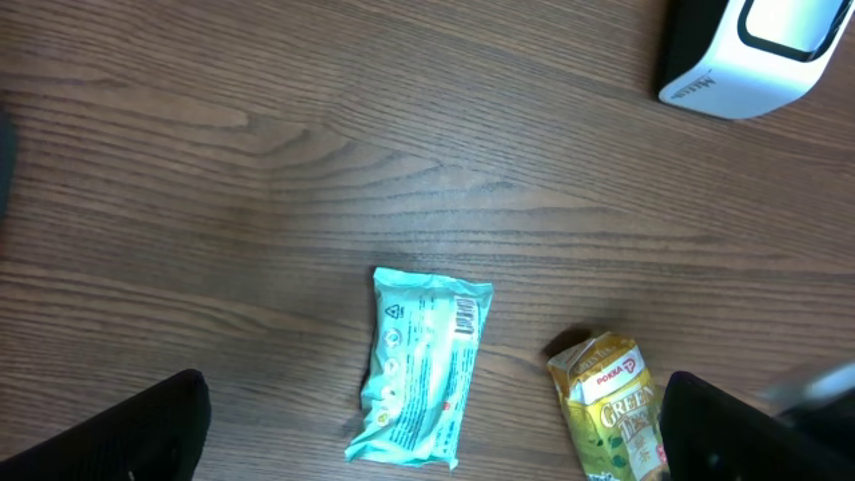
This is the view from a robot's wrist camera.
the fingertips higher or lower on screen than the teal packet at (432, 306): lower
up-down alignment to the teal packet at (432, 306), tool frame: down by 9 centimeters
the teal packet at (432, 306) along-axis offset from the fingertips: 17 centimeters
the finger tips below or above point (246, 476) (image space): above
